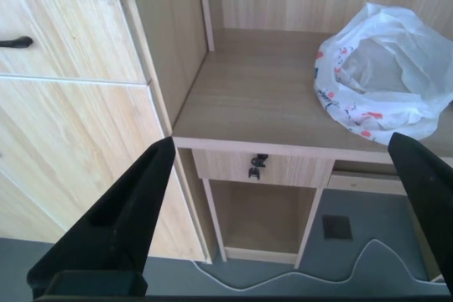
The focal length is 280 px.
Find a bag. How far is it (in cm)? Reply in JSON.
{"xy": [389, 67], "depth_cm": 64.2}
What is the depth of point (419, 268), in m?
1.01
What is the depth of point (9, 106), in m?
0.49
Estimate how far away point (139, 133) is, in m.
0.51
